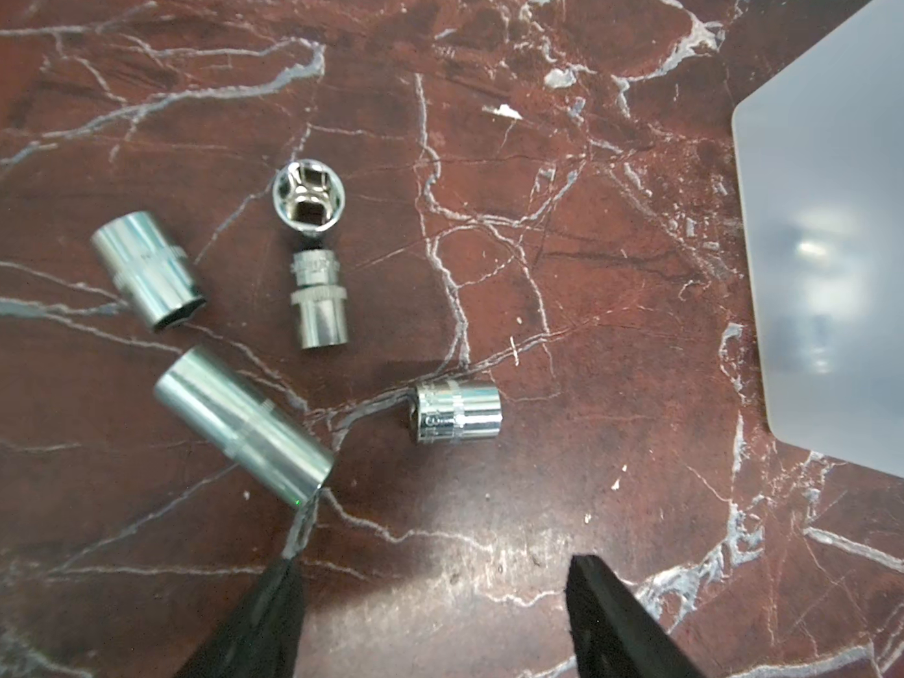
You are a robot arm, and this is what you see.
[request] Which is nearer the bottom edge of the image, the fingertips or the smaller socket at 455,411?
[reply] the fingertips
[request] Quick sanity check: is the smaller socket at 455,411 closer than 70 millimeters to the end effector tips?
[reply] yes
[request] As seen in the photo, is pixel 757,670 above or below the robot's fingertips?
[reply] below
